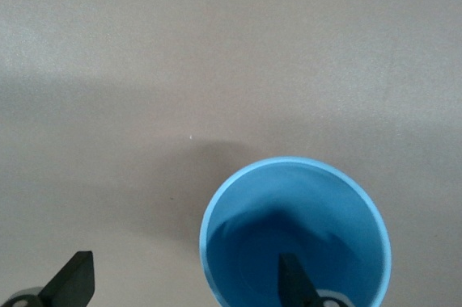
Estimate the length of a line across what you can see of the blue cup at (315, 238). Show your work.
Real size ~ 8.5 cm
Edge pixels: (201, 262), (383, 224)
Size in the image = sqrt((383 - 201)**2 + (262 - 224)**2) = 186 px
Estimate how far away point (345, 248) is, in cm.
16.4
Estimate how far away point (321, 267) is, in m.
0.18
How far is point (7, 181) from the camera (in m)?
0.24
